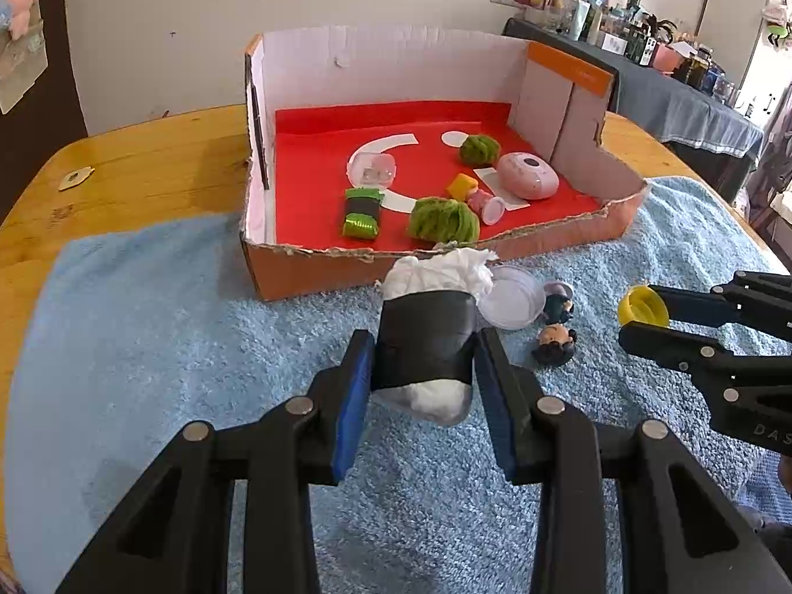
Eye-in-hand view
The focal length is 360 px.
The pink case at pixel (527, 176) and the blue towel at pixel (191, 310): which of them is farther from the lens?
The pink case is further.

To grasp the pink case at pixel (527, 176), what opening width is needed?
5.6 cm

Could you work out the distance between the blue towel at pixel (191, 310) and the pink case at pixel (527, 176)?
Close to 26.1 cm.

